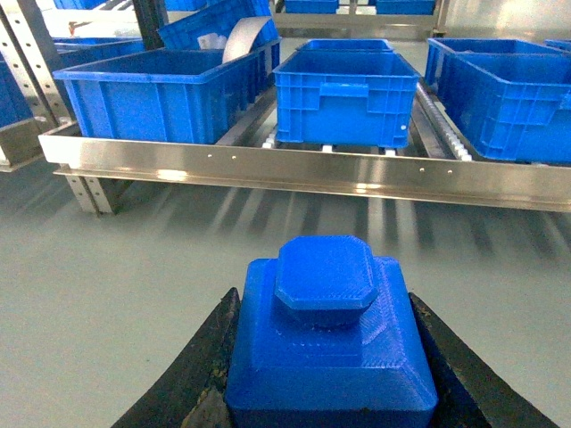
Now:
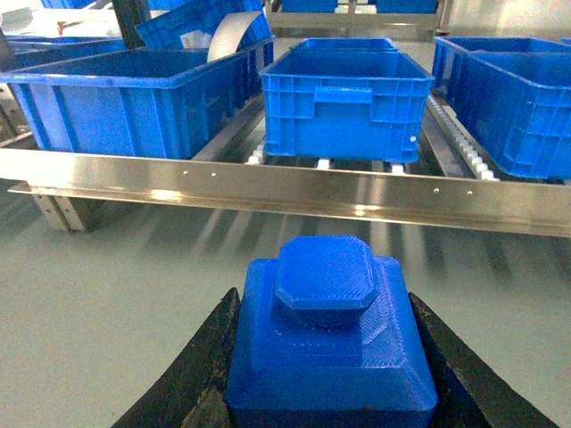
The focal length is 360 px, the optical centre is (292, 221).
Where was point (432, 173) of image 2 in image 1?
[418, 155]
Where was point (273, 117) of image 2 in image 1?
[284, 108]
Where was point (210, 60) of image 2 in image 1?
[227, 59]
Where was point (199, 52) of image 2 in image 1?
[215, 52]
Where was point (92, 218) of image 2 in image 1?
[118, 202]
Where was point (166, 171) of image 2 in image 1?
[193, 155]
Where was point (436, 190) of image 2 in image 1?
[422, 169]
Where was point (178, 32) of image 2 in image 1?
[196, 34]
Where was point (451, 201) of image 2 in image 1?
[434, 179]
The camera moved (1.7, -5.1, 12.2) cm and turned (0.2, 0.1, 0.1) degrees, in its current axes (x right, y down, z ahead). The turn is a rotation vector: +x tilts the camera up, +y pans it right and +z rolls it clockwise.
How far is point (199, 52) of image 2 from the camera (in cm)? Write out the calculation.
Match in image 1: (215, 52)
Lens distortion: small
With the camera's turn undone = (215, 52) rotated by (-0.2, -0.1, -0.1) degrees = (214, 54)
Disparity in x = 214 − 199 = 15 px
Pixels from centre = 214 − 292 = -78 px
Depth = (focal length × move right − pixels from centre × move ahead) / disparity = (360 × 1.7 − (-78) × 12.2) / 15 = (612 − (-951.6)) / 15 = 1563.6 / 15 = 104.2 cm
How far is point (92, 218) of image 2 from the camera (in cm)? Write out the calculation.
Match in image 1: (118, 202)
Lens distortion: small
With the camera's turn undone = (118, 202) rotated by (-0.2, -0.1, -0.1) degrees = (117, 204)
Disparity in x = 117 − 92 = 25 px
Pixels from centre = 117 − 292 = -175 px
Depth = (focal length × move right − pixels from centre × move ahead) / disparity = (360 × 1.7 − (-175) × 12.2) / 25 = (612 − (-2135)) / 25 = 2747 / 25 = 109.9 cm
